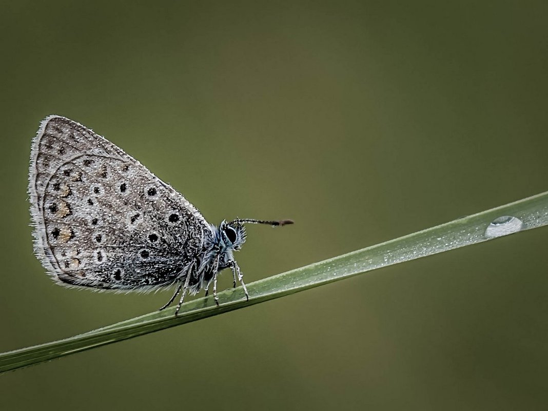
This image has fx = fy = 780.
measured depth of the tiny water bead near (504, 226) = 55 mm
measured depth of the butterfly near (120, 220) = 67 mm
